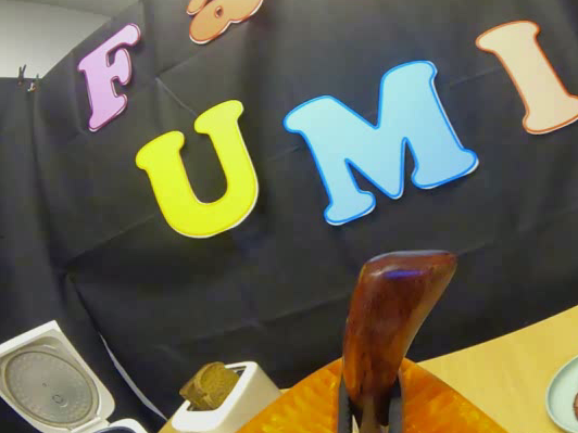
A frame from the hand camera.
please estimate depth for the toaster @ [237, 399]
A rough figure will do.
49 centimetres
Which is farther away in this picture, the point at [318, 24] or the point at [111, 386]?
the point at [111, 386]
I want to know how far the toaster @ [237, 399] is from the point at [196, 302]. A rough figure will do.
42 centimetres
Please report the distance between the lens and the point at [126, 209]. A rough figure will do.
89 centimetres
